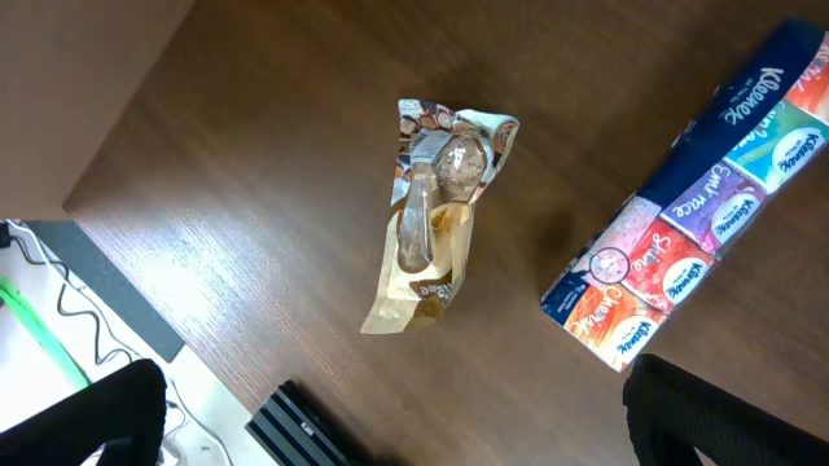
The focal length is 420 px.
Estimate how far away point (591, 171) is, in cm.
36.6
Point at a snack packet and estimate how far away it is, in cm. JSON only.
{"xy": [434, 221], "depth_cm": 35.0}
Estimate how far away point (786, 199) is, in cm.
33.2
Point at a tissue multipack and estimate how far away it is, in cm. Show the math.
Pixel: (701, 206)
Opposite edges: (667, 156), (748, 227)
Apparent span = √((748 - 667)² + (227 - 156)²) = 108 px
True span ≈ 7.3 cm
Depth = focal length × true span / apparent span = 420 × 7.3 / 108 = 28.4 cm
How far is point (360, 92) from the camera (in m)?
0.416
